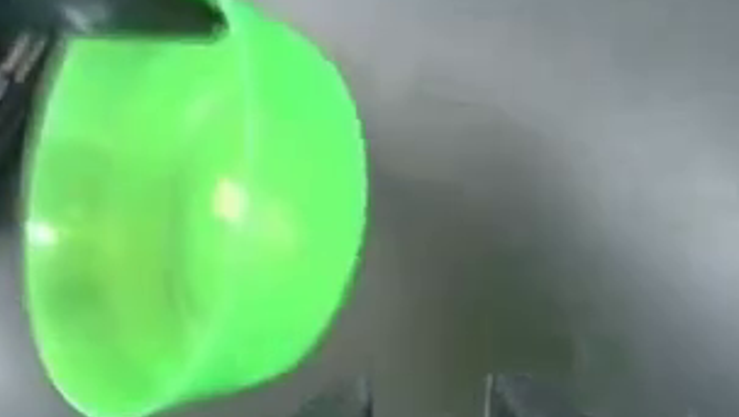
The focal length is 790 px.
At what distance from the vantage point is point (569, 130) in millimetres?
340

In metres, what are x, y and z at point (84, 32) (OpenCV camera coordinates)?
(-0.077, -0.047, 0.214)

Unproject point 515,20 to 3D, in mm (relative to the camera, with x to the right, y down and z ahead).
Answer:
(67, -85, 372)

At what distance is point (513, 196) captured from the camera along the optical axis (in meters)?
0.345

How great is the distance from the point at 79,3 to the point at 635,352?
0.223 metres

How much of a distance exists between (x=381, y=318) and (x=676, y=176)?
0.456ft

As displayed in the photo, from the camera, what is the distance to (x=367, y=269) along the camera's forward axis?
37.5 cm

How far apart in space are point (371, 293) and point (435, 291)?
0.034m

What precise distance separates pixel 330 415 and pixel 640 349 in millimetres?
232

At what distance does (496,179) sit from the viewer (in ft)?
1.154

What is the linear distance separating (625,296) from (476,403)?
0.074 metres

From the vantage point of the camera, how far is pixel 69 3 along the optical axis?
0.672 feet

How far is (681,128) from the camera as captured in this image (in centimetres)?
31.2

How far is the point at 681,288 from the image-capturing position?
0.959 ft

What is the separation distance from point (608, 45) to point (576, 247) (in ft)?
0.290

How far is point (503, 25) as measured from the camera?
0.375 m

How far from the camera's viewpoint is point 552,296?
0.321 meters

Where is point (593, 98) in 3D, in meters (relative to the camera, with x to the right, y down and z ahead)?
(0.093, -0.045, 0.339)
